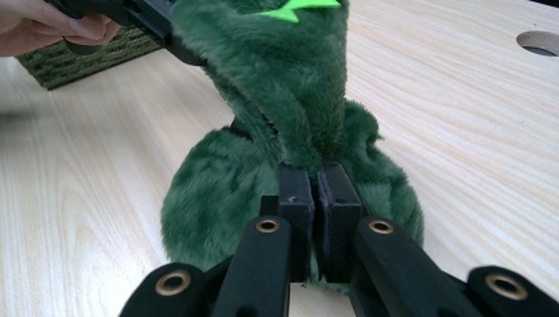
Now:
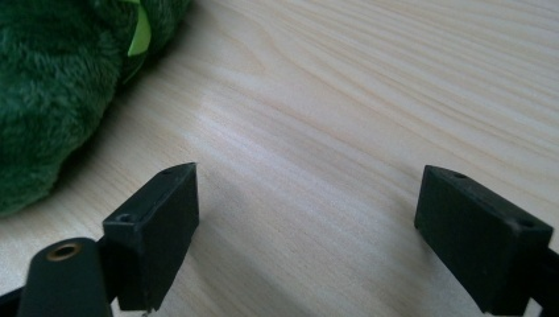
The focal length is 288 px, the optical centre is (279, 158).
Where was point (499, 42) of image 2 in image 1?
out of view
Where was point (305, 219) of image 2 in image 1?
out of view
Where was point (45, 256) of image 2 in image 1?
on the gripper
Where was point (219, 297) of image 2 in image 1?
out of view
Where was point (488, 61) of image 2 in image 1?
out of view
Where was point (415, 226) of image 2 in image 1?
out of view
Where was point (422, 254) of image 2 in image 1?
out of view
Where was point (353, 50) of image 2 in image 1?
[473, 223]
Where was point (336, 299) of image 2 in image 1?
out of view
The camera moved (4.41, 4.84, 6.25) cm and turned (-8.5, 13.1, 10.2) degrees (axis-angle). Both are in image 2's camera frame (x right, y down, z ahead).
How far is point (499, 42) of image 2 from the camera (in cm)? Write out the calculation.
Match in image 1: out of view, so can't triangulate
Depth ≈ 15.0 cm
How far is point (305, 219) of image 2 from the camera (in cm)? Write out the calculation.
Match in image 1: out of view, so can't triangulate
Depth ≈ 10.4 cm
